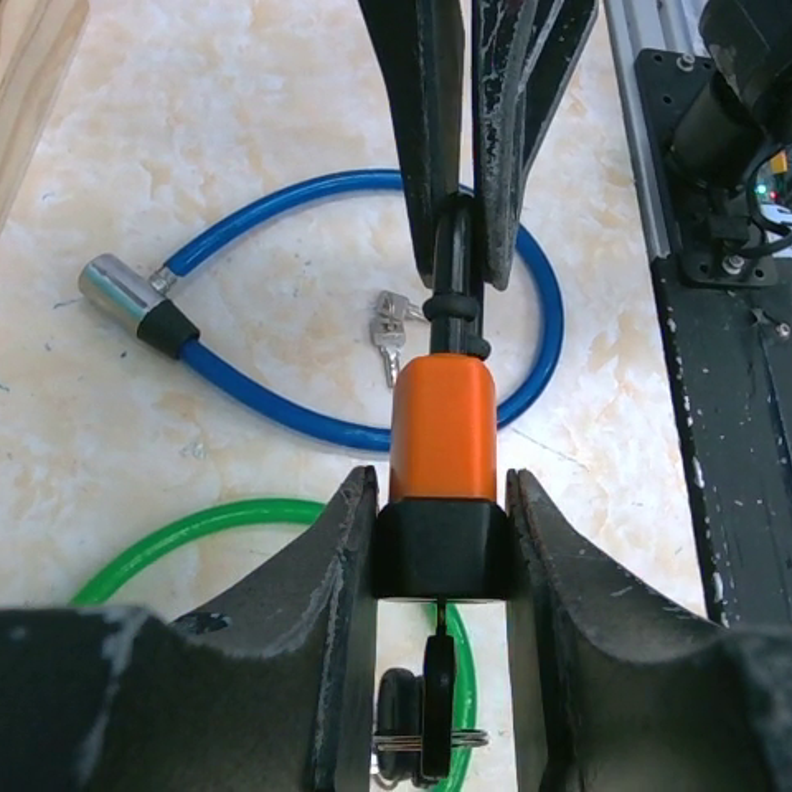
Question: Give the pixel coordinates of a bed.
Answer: I can't spot any bed.

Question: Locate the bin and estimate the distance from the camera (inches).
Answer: I don't see the bin anywhere in the frame.

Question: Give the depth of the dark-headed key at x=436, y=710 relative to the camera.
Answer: about 4.7 inches

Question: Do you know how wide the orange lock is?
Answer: about 0.7 inches

